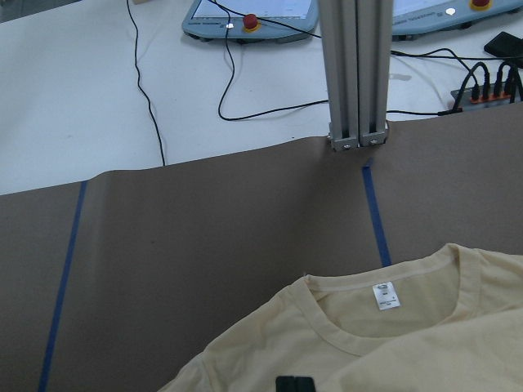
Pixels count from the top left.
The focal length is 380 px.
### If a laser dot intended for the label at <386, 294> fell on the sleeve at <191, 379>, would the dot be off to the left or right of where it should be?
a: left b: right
a

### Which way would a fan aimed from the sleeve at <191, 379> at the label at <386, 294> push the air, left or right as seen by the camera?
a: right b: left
a

